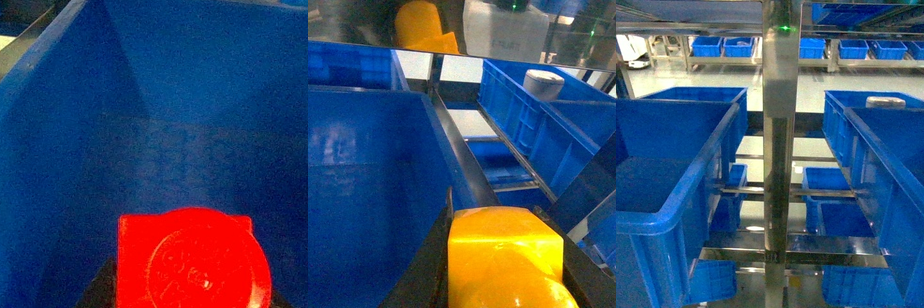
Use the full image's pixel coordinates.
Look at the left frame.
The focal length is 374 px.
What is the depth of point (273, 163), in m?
0.490
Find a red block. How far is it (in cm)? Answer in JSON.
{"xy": [192, 284], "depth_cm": 7.3}
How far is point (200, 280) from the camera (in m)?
0.074
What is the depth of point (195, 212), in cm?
8.1
